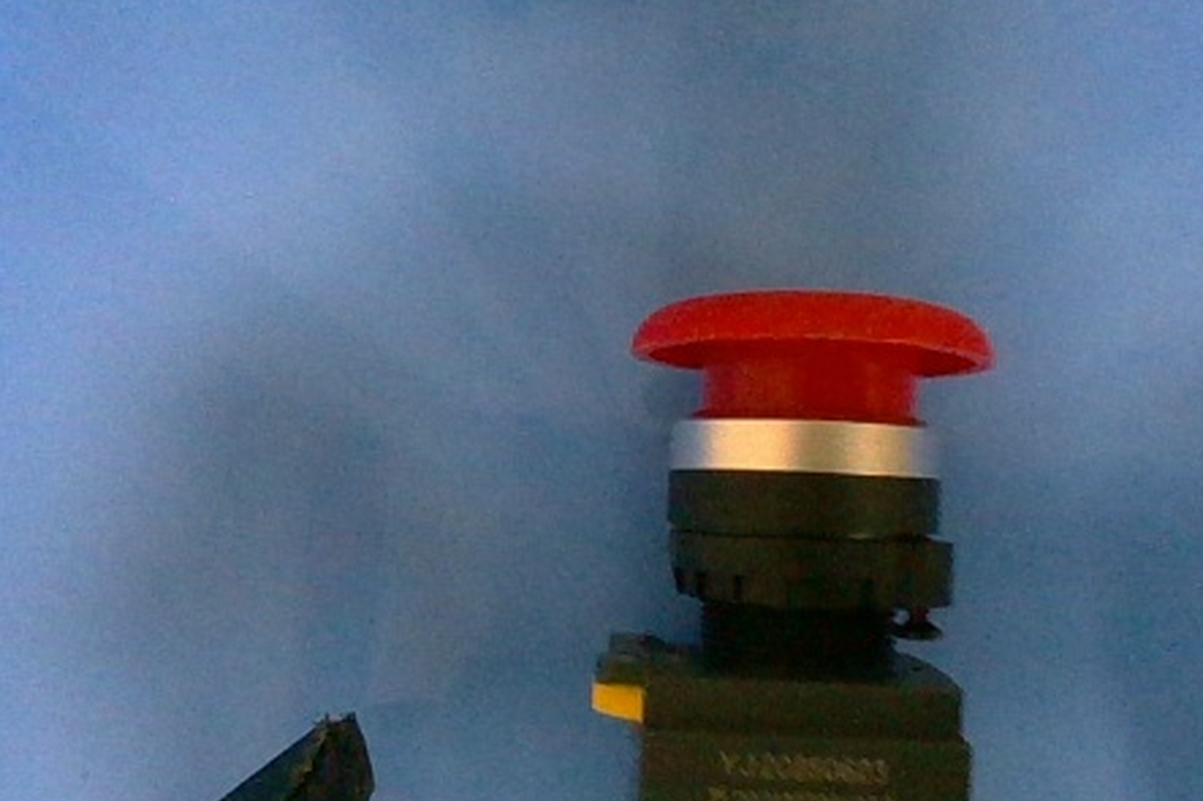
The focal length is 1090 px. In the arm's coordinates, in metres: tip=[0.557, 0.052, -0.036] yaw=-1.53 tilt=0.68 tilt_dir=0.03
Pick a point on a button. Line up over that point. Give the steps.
Button: pixel (807, 701)
Going straight down, the gripper lands at: (783, 730)
Gap right in the image ≈ 0.002 m
Gap up in the image ≈ 0.003 m
Image right, in the arm's axes = (cos(yaw), sin(yaw)) = (cos(-1.53), sin(-1.53)) = (0.041, -0.999)
Image up, in the arm's axes = (-sin(yaw), cos(yaw)) = (0.999, 0.041)
Move = gap right × image right + gap up × image up = 0.002 × (0.041, -0.999) + 0.003 × (0.999, 0.041) = (0.003, -0.002) m
Goal = tip + move = (0.557, 0.052) + (0.003, -0.002) = (0.560, 0.050) m
Length of the move = √(0.003² + (-0.002)²) = 0.004 m
Lined up before the move (within 0.02 m)? 0.004 < 0.02, so yes
